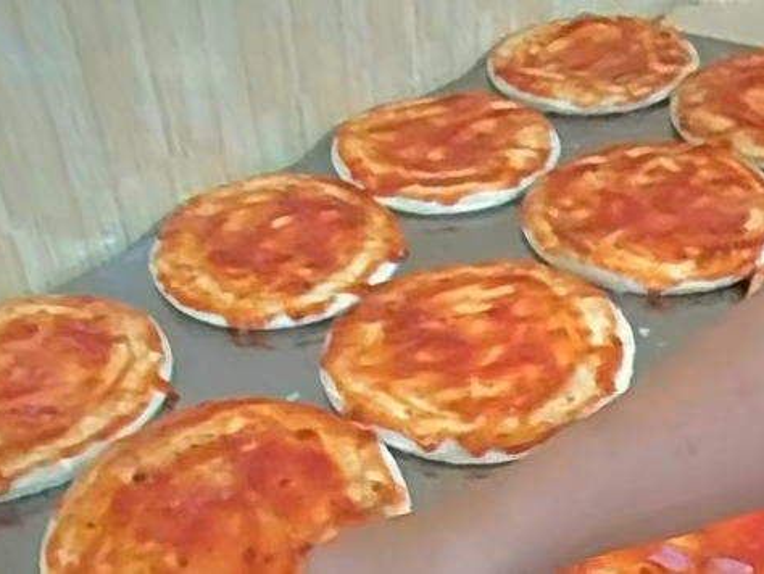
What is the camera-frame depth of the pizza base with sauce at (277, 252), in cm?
82.5
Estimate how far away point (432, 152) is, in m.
0.910
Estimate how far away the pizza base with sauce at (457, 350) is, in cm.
67.1
